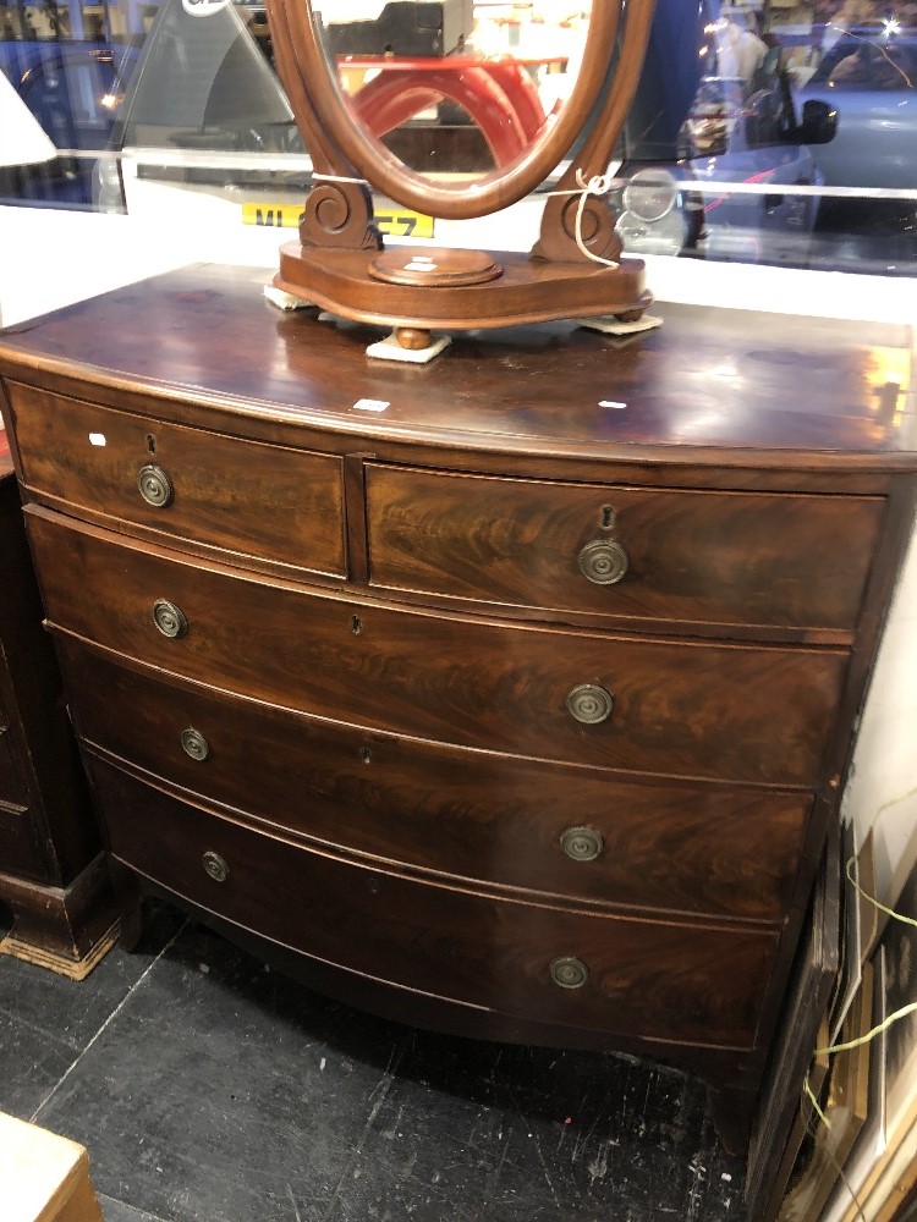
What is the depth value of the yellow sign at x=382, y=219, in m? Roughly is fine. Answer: 3.69 m
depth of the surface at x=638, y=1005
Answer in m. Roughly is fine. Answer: 3.31 m
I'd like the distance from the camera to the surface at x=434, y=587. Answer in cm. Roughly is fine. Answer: 289 cm
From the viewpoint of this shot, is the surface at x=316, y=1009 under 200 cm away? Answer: no
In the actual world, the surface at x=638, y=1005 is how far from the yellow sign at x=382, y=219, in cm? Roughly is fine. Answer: 211 cm
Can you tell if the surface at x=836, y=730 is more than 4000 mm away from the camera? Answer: no
